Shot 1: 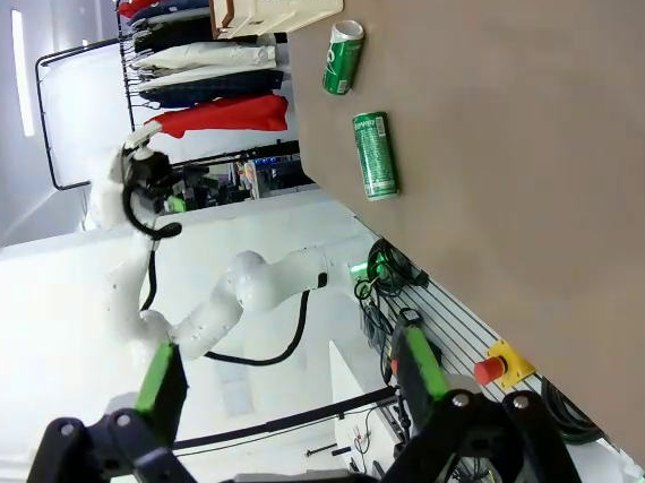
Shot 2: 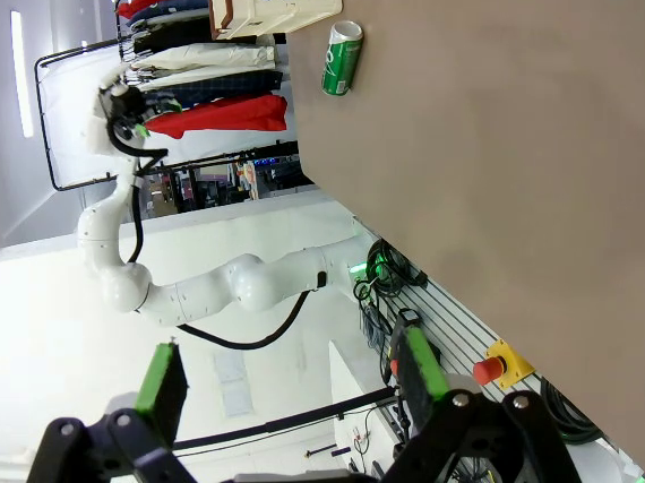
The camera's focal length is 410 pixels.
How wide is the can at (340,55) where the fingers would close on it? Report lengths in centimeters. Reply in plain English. I'd estimate 5.5 centimetres.
